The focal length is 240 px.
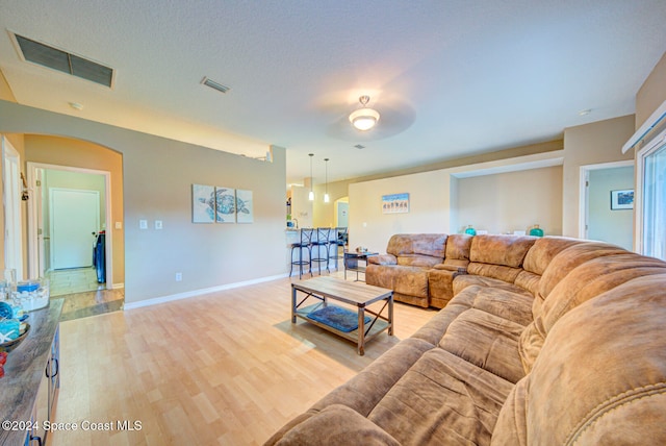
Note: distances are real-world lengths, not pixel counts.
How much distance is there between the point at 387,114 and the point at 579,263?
8.43 feet

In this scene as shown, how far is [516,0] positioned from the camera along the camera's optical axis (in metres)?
1.75

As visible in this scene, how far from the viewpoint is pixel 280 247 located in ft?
16.9

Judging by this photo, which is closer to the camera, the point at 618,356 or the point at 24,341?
the point at 618,356

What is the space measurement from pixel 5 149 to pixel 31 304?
249cm

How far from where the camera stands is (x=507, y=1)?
1.76 m

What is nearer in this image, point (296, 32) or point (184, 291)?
point (296, 32)

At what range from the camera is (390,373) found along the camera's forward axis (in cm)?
114

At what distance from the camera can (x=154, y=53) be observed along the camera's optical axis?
226cm

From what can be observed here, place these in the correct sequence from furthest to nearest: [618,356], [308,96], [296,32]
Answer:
[308,96] → [296,32] → [618,356]

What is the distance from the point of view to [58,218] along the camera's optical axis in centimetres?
590

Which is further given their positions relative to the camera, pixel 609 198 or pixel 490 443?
pixel 609 198

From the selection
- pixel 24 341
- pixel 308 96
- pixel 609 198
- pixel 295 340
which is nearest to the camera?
pixel 24 341

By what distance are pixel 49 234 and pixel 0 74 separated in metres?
5.10

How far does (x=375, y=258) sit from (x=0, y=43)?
14.8 ft

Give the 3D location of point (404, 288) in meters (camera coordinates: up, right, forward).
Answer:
(-0.90, 0.99, 3.35)

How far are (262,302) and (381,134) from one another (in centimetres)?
308

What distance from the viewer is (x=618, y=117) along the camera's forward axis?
3602mm

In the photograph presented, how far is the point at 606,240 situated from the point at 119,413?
7426 mm

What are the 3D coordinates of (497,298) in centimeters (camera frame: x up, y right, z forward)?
(-67, 147, 215)

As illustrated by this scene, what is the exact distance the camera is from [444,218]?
233 inches

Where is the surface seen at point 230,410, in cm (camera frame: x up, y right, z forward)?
(-120, -66, 156)

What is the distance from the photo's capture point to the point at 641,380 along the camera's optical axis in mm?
430
